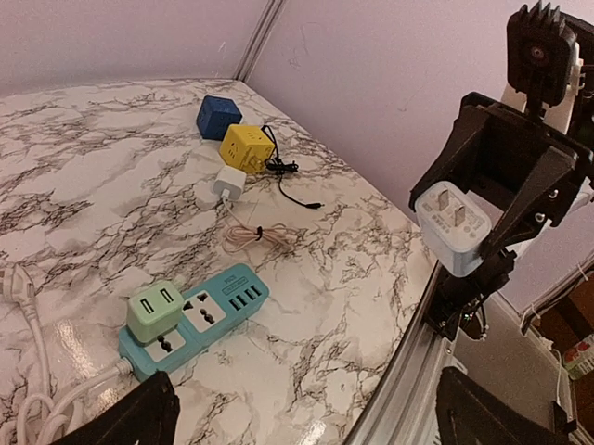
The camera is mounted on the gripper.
Would sliding the plug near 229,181 a little rightward in the image bring it nearer to the white charger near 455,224?
yes
Suppose wrapping paper unrolled sideways across the frame reached the white charger first and the plug second. Which edge, right or left, did it start at?
right
If the lens is focused on the yellow cube near 246,147, should I tell the photographer to turn the focus farther or nearer to sharpen the white charger?
nearer
Sorting items by how far they are from the camera, farthest first, does the yellow cube near 246,147 come after the white charger?
no
Reading the image from its top edge downward, does the white charger come after the yellow cube near 246,147?
yes
